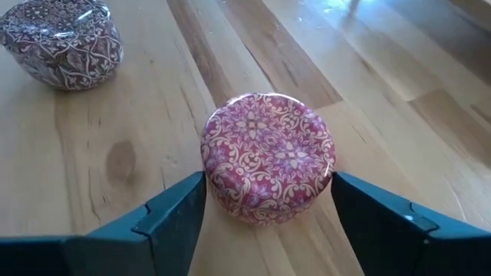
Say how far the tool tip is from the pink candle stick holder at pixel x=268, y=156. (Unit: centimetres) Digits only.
1.2
